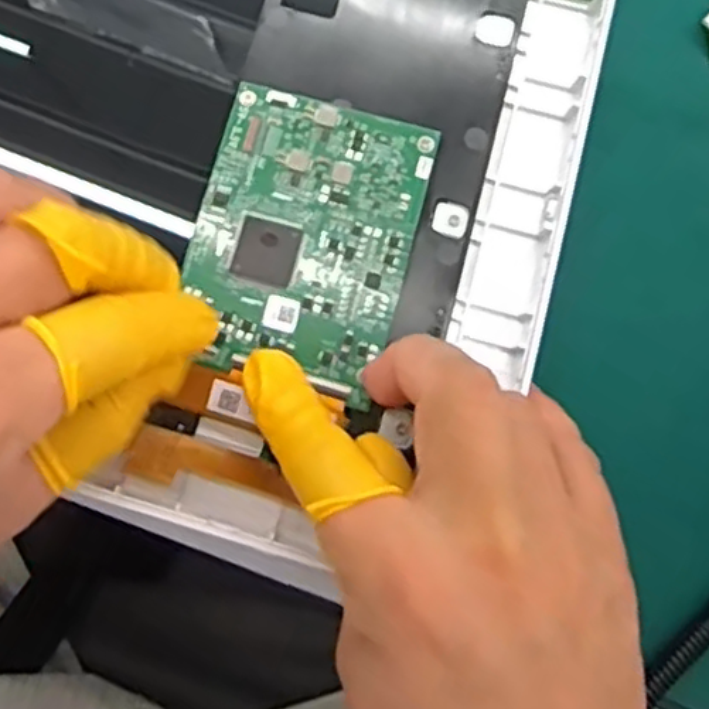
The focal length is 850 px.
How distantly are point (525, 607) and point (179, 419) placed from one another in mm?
117

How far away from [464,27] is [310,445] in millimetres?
153

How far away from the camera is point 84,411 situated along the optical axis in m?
0.218

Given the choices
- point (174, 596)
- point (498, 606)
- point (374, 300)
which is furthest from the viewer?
point (174, 596)

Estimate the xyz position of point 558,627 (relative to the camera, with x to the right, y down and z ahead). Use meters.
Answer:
(0.047, 0.063, 0.221)

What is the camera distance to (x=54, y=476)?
0.717ft

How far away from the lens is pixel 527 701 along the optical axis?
214 mm

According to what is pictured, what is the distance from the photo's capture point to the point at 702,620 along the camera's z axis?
0.957 ft

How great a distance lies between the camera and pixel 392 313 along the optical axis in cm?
27.5

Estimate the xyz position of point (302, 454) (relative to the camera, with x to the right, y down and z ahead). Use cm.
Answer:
(-1.5, 2.6, 23.8)

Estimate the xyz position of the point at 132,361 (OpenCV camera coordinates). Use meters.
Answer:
(-0.053, 0.001, 0.202)

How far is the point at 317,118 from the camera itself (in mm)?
275

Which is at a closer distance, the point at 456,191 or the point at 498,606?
the point at 498,606

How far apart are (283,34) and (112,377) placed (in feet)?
0.477

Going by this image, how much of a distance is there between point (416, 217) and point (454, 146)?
3.0 cm

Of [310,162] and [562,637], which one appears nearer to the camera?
[562,637]

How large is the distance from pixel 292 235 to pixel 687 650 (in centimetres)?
17.7

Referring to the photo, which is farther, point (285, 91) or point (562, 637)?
point (285, 91)

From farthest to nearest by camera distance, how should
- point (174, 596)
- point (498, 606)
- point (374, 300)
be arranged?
point (174, 596) → point (374, 300) → point (498, 606)

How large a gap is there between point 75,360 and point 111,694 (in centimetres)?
25.0

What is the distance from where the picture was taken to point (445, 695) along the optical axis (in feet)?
0.691

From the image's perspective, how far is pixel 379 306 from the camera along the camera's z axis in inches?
10.78

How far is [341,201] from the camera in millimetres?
275
